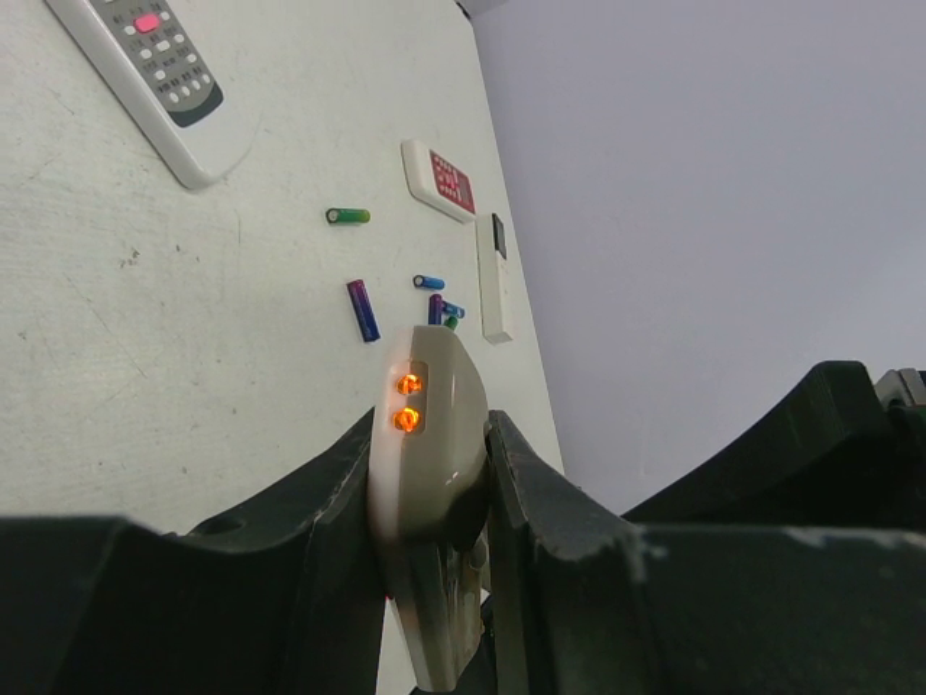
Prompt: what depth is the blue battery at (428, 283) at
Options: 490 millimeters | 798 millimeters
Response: 490 millimeters

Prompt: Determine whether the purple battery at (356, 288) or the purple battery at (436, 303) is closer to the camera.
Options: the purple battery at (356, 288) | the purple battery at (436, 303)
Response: the purple battery at (356, 288)

